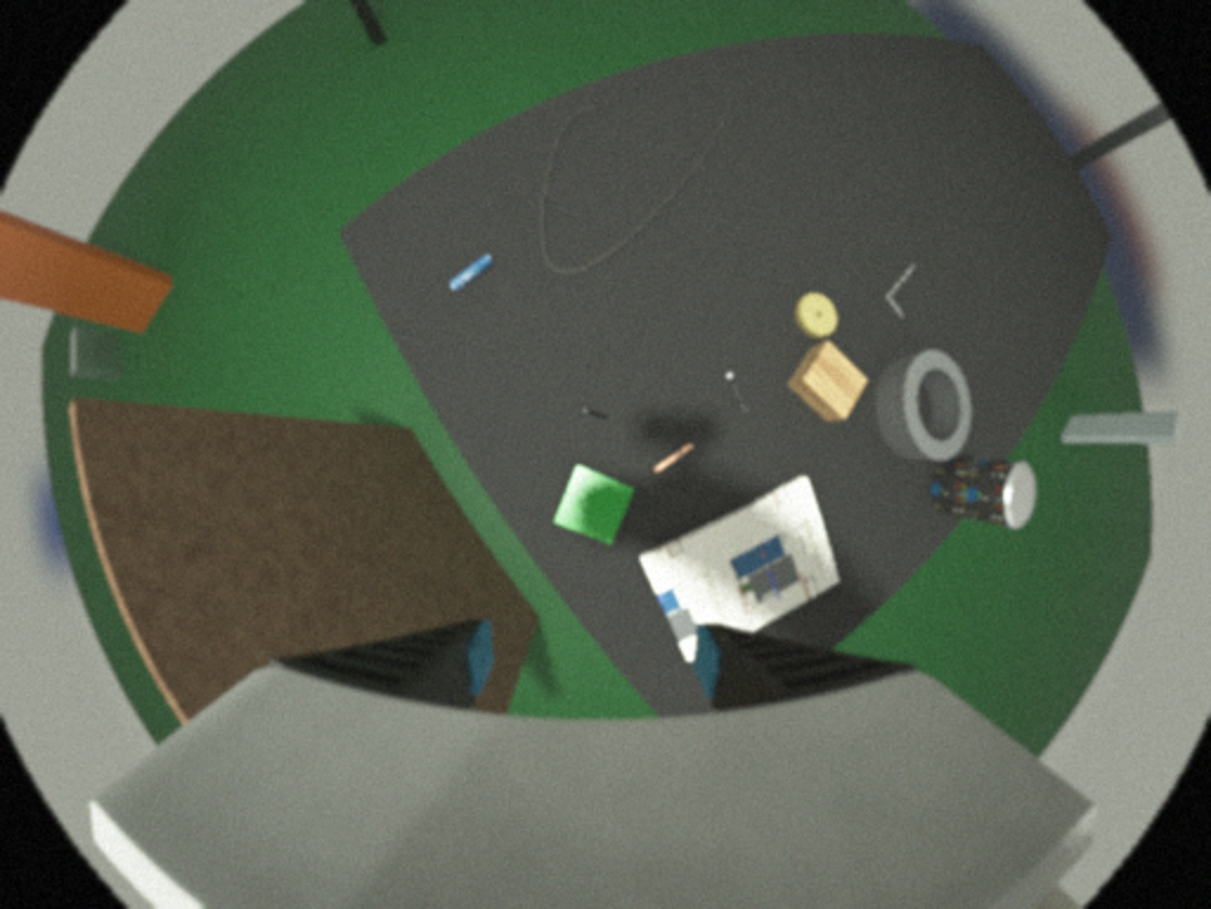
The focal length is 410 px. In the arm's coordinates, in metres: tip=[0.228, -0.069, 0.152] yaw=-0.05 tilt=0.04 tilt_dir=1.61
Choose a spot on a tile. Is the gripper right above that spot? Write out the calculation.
Tile: pixel (594, 505)
Spot straight below the gripper: (595, 509)
Error right in the picture ≈ 0.000 m
Error up in the picture ≈ 0.004 m
Picture right, in the arm's axes = (cos(yaw), sin(yaw)) = (cos(-0.05), sin(-0.05)) = (0.999, -0.050)
Picture up, in the arm's axes = (-sin(yaw), cos(yaw)) = (0.050, 0.999)
Move = error right × picture right + error up × picture up = 0.000 × (0.999, -0.050) + 0.004 × (0.050, 0.999) = (0.000, 0.004) m
Target = tip + move = (0.228, -0.069) + (0.000, 0.004) = (0.228, -0.065) m
Distance to move = √(0.000² + 0.004²) = 0.004 m
Lined up (within 0.02 m)? 0.004 < 0.02, so yes
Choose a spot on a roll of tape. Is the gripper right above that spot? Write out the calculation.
Roll of tape: pixel (902, 405)
Spot straight below the gripper: (595, 509)
Error right in the picture ≈ 0.295 m
Error up in the picture ≈ 0.099 m
Picture right, in the arm's axes = (cos(yaw), sin(yaw)) = (cos(-0.05), sin(-0.05)) = (0.999, -0.050)
Picture up, in the arm's axes = (-sin(yaw), cos(yaw)) = (0.050, 0.999)
Move = error right × picture right + error up × picture up = 0.295 × (0.999, -0.050) + 0.099 × (0.050, 0.999) = (0.300, 0.084) m
Target = tip + move = (0.228, -0.069) + (0.300, 0.084) = (0.528, 0.015) m
Distance to move = √(0.300² + 0.084²) = 0.312 m
Lined up (within 0.02 m)? 0.312 ≥ 0.02, so no
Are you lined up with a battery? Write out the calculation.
Battery: pixel (471, 273)
Spot straight below the gripper: (595, 509)
Error right in the picture ≈ -0.119 m
Error up in the picture ≈ 0.218 m
Picture right, in the arm's axes = (cos(yaw), sin(yaw)) = (cos(-0.05), sin(-0.05)) = (0.999, -0.050)
Picture up, in the arm's axes = (-sin(yaw), cos(yaw)) = (0.050, 0.999)
Move = error right × picture right + error up × picture up = -0.119 × (0.999, -0.050) + 0.218 × (0.050, 0.999) = (-0.108, 0.224) m
Target = tip + move = (0.228, -0.069) + (-0.108, 0.224) = (0.120, 0.155) m
Distance to move = √((-0.108)² + 0.224²) = 0.249 m
Lined up (within 0.02 m)? 0.249 ≥ 0.02, so no
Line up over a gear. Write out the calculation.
Gear: pixel (817, 316)
Spot straight below the gripper: (595, 509)
Error right in the picture ≈ 0.223 m
Error up in the picture ≈ 0.191 m
Picture right, in the arm's axes = (cos(yaw), sin(yaw)) = (cos(-0.05), sin(-0.05)) = (0.999, -0.050)
Picture up, in the arm's axes = (-sin(yaw), cos(yaw)) = (0.050, 0.999)
Move = error right × picture right + error up × picture up = 0.223 × (0.999, -0.050) + 0.191 × (0.050, 0.999) = (0.232, 0.180) m
Target = tip + move = (0.228, -0.069) + (0.232, 0.180) = (0.460, 0.111) m
Distance to move = √(0.232² + 0.180²) = 0.294 m
Lined up before the move (within 0.02 m)? 0.294 ≥ 0.02, so no
